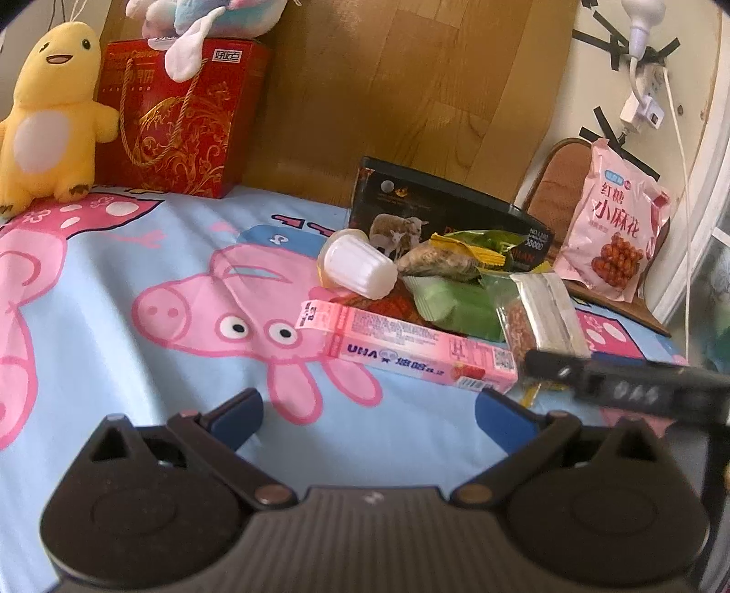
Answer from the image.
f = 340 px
Query: What depth does the camera see point (260, 458) at in cm? A rough figure will do.
Result: In this image, the depth of point (260, 458) is roughly 12 centimetres.
Query: Would you say point (138, 275) lies more than 30 centimetres from where the camera is? Yes or no?
Result: No
Query: Is it the case that point (472, 59) is closer to the camera than point (153, 320)? Yes or no?
Result: No
Query: Range to point (170, 247) in cm? A rough figure will do.
Result: From the lens, point (170, 247) is about 23 centimetres away.
Query: How far back from the lens is point (252, 65) in cm? A rough figure will do.
Result: The camera sees point (252, 65) at a depth of 29 centimetres.
Query: Tell me how far it is between point (472, 59) and point (260, 458). Answer in cm. A rough figure will do.
Result: A string stretched from point (472, 59) to point (260, 458) would measure 49 centimetres.
Query: Looking at this photo, what's the depth of point (477, 306) in cm? A rough figure will do.
Result: In this image, the depth of point (477, 306) is roughly 24 centimetres.
